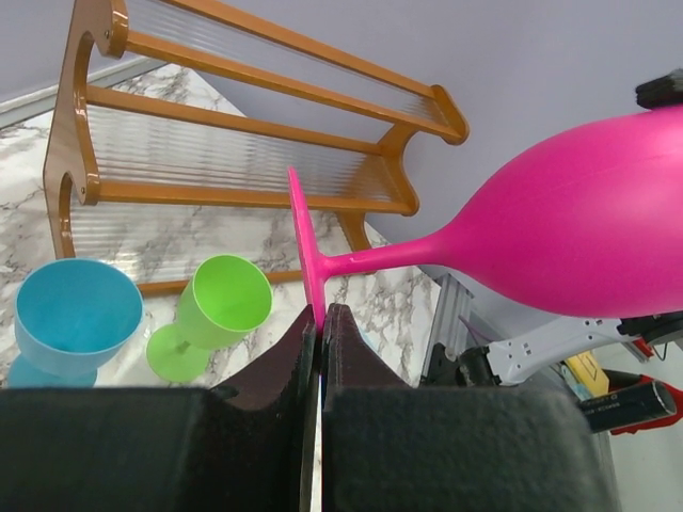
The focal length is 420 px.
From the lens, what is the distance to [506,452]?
0.101ft

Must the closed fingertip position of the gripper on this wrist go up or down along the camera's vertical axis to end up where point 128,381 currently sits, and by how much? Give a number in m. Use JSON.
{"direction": "down", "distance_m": 0.115}

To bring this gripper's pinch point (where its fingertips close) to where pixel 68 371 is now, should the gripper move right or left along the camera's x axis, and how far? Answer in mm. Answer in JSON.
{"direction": "left", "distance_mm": 210}

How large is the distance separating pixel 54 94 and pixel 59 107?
0.740 feet

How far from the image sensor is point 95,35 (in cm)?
32.3

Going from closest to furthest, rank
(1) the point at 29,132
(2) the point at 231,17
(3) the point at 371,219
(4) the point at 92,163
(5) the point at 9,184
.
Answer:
(4) the point at 92,163
(2) the point at 231,17
(5) the point at 9,184
(1) the point at 29,132
(3) the point at 371,219

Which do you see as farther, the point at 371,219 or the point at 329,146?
the point at 371,219

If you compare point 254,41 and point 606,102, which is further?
point 606,102

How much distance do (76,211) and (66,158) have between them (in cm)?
12.9

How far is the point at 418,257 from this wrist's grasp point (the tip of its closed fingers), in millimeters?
39

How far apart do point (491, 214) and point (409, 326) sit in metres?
0.668

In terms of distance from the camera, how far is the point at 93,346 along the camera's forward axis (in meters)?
0.383

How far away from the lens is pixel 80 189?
381 millimetres

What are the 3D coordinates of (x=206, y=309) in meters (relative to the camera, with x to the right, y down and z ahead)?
(-0.158, 0.055, 0.476)

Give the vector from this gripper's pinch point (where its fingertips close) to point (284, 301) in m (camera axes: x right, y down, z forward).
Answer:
(-0.088, 0.043, 0.502)

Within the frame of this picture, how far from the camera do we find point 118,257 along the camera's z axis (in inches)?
20.72

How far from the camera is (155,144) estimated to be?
0.551 meters

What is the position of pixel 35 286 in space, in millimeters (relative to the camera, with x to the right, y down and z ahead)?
(-236, 19, 316)

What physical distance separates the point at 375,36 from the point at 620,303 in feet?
2.265

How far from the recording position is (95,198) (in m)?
0.378

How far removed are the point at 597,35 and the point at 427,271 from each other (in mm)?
530

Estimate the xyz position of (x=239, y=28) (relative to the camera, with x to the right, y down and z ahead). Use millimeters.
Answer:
(-108, -237, 422)

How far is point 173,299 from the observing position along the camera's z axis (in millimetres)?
542

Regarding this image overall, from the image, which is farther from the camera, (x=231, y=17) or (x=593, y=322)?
(x=593, y=322)

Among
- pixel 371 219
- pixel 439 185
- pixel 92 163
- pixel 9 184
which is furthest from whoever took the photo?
pixel 371 219

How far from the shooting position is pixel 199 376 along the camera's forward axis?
51.2 centimetres

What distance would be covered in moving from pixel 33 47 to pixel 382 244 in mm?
647
